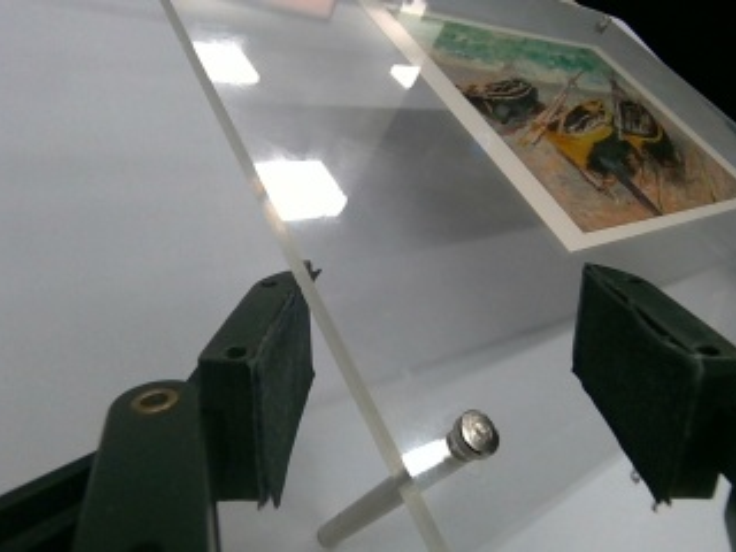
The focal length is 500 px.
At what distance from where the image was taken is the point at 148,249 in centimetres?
16.0

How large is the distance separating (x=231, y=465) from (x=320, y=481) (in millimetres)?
77

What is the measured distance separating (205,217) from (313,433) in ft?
0.27

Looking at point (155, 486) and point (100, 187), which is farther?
point (100, 187)

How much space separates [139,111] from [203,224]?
0.06m

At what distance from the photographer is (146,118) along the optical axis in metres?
0.19

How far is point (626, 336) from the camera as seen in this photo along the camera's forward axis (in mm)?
78

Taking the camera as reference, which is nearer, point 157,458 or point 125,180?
point 157,458

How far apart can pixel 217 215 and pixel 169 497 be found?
0.14 metres

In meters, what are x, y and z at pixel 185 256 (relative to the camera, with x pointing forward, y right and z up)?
(0.163, -0.059, 0.006)

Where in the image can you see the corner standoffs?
(472, 435)

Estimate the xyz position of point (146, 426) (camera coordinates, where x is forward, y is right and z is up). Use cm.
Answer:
(6.1, -2.7, -1.8)

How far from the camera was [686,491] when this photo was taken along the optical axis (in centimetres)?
6.8

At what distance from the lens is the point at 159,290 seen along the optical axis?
0.15 meters

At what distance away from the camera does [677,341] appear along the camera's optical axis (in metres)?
0.07

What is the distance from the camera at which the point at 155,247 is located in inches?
6.36

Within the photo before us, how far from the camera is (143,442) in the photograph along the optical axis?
59mm
